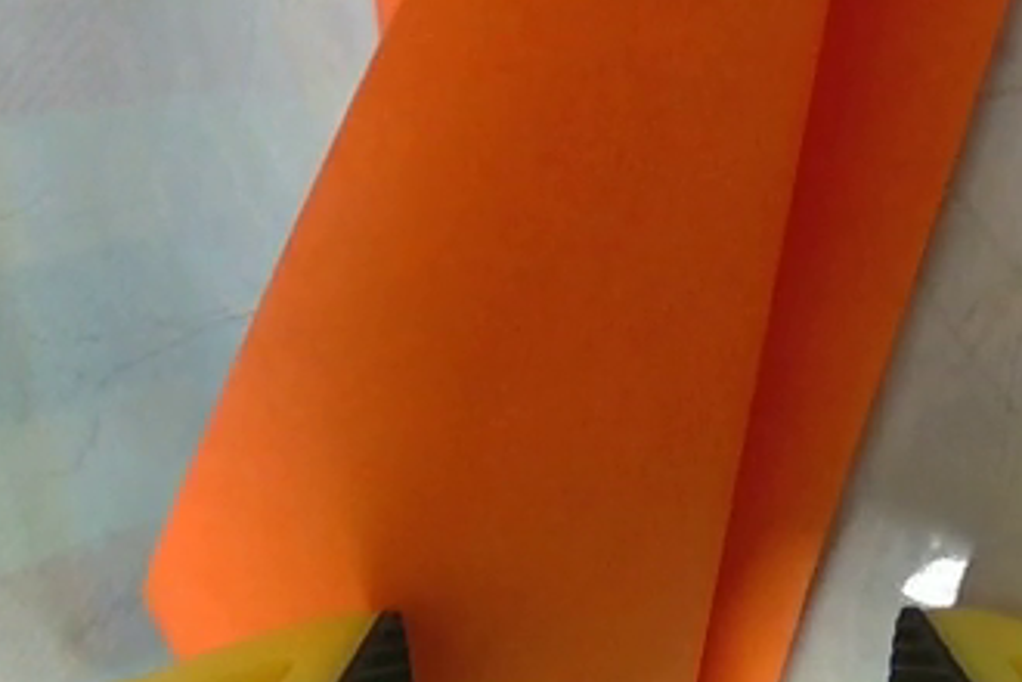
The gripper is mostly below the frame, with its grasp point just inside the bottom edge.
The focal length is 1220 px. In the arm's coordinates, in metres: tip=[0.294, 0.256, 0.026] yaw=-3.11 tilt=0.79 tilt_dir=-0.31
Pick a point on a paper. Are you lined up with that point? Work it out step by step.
Paper: at (543, 410)
Spot straight below the gripper: (649, 671)
Gap right in the picture: about -0.002 m
Gap up in the picture: about 0.023 m
Picture right, in the arm's axes = (cos(yaw), sin(yaw)) = (cos(-3.11), sin(-3.11)) = (-1.000, -0.032)
Picture up, in the arm's axes = (-sin(yaw), cos(yaw)) = (0.032, -1.000)
Move = gap right * picture right + gap up * picture up = -0.002 * (-1.000, -0.032) + 0.023 * (0.032, -1.000) = (0.003, -0.023) m
Target = tip + move = (0.294, 0.256) + (0.003, -0.023) = (0.297, 0.233) m
Length of the move = sqrt(0.003^2 + (-0.023)^2) = 0.023 m
Lined up (within 0.02 m)? 0.023 >= 0.02, so no
